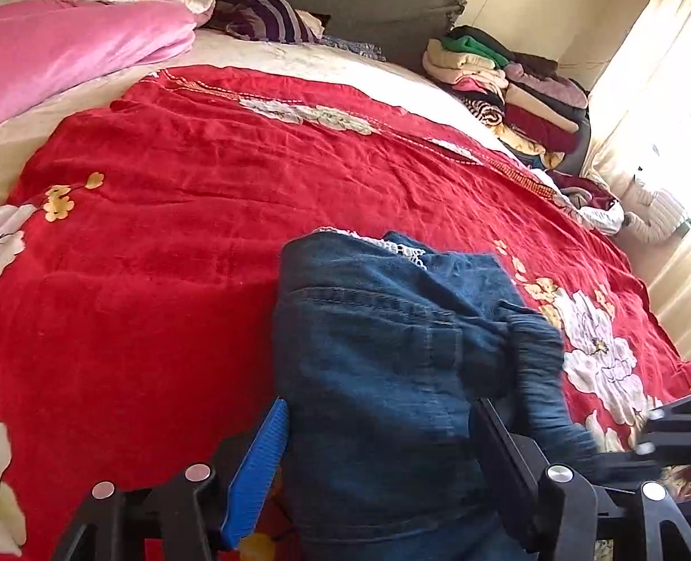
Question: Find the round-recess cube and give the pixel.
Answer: Not in the image.

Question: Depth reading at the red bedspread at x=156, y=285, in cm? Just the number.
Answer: 17.3

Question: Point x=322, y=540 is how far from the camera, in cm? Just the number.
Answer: 9.6

